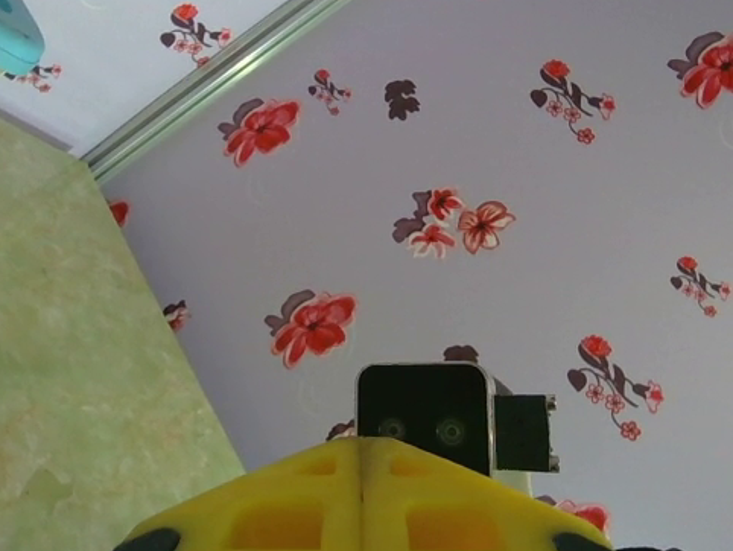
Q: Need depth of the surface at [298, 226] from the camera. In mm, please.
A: About 768 millimeters
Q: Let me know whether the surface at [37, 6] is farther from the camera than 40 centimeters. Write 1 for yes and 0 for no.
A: 1
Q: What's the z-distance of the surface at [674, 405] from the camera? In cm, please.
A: About 65.2 centimeters
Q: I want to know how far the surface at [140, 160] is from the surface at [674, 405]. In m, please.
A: About 0.739 meters
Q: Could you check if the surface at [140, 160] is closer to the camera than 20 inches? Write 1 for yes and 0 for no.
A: 0
